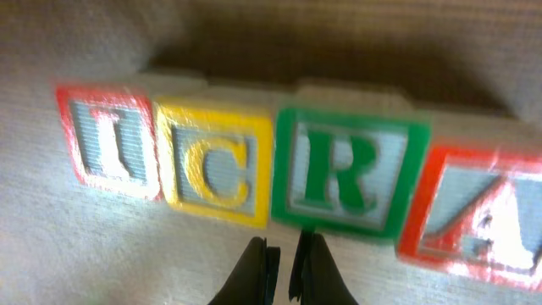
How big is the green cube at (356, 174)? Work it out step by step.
Real span: about 2.9 cm
Edges: (274, 163), (415, 182)
Apparent span = sqrt((415 - 274)^2 + (182 - 163)^2) = 142 px
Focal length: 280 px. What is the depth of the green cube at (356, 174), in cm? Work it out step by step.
Distance from the camera = focal length * real span / apparent span = 280 * 2.9 / 142 = 5.7 cm
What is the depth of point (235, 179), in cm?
6.8
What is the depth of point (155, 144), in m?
0.071
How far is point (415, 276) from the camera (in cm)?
10.0
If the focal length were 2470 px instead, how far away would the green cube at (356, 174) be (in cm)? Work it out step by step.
Distance from the camera = focal length * real span / apparent span = 2470 * 2.9 / 142 = 50.4 cm
